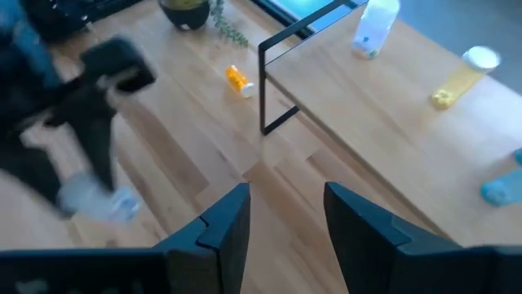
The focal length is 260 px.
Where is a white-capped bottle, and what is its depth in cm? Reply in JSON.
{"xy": [373, 33], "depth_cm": 29.0}
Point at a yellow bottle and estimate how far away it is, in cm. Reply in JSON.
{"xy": [481, 58], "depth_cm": 23.5}
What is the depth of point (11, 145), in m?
0.212
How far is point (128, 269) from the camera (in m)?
0.035
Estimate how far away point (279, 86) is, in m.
0.298
